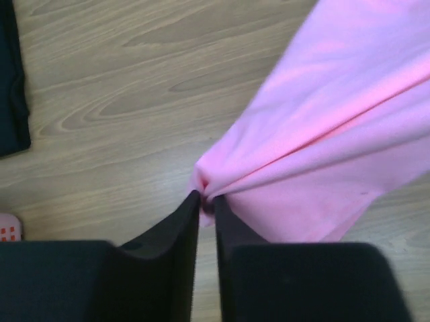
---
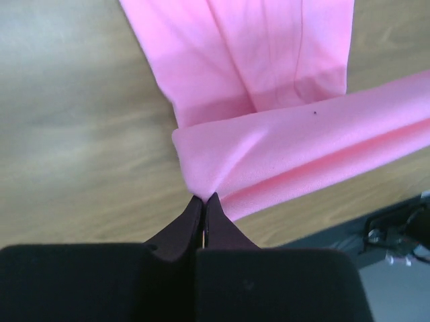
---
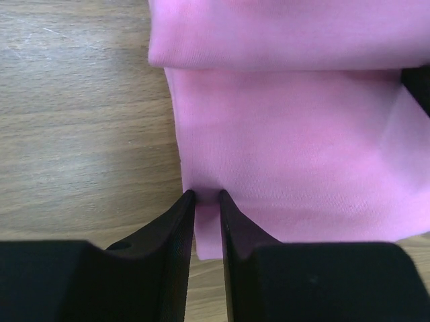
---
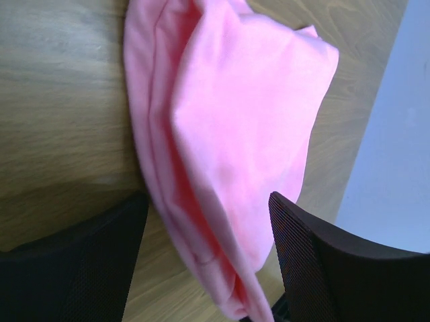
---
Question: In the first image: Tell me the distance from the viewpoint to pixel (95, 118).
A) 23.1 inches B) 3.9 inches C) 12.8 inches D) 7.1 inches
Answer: C

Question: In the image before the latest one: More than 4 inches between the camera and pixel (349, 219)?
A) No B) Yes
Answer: B

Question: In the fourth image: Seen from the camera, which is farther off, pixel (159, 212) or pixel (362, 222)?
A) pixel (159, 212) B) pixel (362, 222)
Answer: B

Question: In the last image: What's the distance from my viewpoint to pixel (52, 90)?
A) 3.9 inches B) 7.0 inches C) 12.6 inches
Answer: A

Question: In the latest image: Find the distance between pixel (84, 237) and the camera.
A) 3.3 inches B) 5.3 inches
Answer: A

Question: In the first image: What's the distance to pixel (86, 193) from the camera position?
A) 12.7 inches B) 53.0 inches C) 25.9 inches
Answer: A

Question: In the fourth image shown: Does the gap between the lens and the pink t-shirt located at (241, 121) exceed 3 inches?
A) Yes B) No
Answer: A

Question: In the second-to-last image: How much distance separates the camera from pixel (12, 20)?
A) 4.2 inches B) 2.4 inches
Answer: A

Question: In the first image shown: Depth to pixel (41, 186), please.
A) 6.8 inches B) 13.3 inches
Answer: B

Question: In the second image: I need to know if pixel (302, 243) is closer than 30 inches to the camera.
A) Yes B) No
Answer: A

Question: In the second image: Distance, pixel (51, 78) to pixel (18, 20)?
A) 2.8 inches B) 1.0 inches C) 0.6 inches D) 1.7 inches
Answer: D

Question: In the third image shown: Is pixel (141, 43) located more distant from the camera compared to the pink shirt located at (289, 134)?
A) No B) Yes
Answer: A

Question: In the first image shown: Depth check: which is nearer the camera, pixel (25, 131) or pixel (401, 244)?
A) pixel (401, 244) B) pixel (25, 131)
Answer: A

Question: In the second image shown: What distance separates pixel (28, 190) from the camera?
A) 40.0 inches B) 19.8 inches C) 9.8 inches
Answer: C

